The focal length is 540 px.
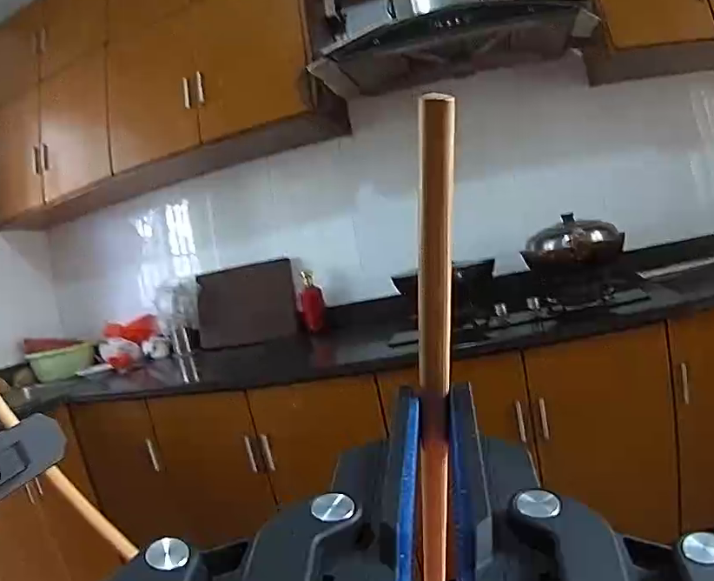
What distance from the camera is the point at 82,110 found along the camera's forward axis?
5.927ft

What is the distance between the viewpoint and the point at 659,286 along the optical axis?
4.522ft

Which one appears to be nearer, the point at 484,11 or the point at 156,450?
the point at 484,11

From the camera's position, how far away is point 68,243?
2351 millimetres

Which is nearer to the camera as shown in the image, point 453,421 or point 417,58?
point 453,421

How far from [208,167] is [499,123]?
43.10 inches

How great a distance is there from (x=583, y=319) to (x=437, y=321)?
4.104 ft

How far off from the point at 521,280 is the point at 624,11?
0.92m

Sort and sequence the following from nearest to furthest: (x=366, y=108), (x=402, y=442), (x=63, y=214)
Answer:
(x=402, y=442) → (x=366, y=108) → (x=63, y=214)

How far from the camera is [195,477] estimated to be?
5.108 feet

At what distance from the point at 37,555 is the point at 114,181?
133.7cm

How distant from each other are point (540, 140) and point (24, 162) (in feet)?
6.79

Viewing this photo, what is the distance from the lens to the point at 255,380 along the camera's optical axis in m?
1.46

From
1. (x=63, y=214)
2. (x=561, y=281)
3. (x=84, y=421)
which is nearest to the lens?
(x=561, y=281)

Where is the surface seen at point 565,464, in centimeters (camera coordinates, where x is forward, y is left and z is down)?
(126.7, -52.7, 45.8)

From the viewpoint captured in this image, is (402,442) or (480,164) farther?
(480,164)

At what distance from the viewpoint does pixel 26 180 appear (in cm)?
192.2

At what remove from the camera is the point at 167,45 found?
1679 millimetres

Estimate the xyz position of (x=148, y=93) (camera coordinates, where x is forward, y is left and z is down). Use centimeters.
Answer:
(171.3, 75.6, -67.8)

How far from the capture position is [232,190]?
6.799ft

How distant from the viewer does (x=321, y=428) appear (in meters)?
1.42

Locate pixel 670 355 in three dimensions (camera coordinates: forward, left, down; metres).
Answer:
(1.169, -0.773, 0.171)

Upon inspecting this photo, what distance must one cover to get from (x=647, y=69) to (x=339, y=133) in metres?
1.11
